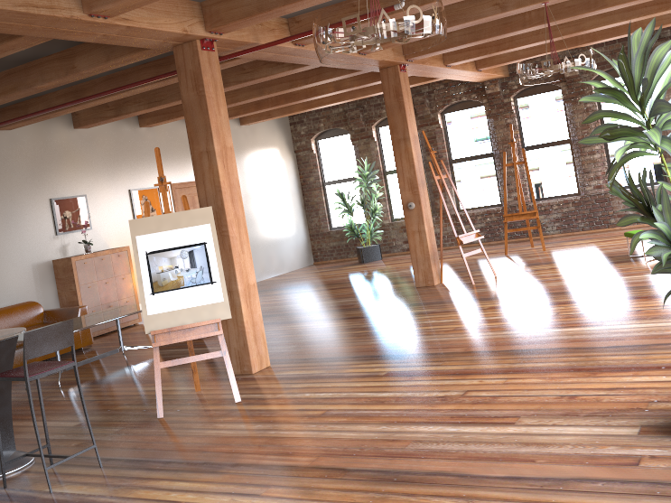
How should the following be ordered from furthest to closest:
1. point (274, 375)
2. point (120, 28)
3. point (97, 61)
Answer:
1. point (97, 61)
2. point (274, 375)
3. point (120, 28)

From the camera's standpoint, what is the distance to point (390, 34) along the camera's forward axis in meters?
4.42

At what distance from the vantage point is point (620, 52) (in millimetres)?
3807

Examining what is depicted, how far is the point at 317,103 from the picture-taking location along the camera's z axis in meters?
14.9

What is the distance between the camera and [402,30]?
4.42 metres

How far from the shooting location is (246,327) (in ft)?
24.0

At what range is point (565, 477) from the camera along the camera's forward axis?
12.9ft

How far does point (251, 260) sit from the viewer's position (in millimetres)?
7470

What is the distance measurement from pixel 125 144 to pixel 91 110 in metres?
1.25

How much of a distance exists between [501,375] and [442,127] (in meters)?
10.6

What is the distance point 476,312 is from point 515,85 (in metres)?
7.63

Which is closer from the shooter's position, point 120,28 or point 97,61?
point 120,28

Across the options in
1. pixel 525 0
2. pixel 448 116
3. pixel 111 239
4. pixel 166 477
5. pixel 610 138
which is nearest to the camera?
pixel 610 138

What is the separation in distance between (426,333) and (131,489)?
3.85m

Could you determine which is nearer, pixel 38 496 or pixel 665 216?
pixel 665 216

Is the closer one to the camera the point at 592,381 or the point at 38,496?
the point at 38,496

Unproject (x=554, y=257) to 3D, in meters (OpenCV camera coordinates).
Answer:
(3.24, 0.08, 12.03)

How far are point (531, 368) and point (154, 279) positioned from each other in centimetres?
299

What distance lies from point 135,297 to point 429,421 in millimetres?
8044

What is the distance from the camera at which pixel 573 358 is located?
6092 millimetres

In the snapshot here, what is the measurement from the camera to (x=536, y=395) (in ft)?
17.4

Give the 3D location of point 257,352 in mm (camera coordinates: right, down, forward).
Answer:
(-717, 927, 7408)

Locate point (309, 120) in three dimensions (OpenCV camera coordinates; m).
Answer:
(-0.57, -2.84, 17.18)
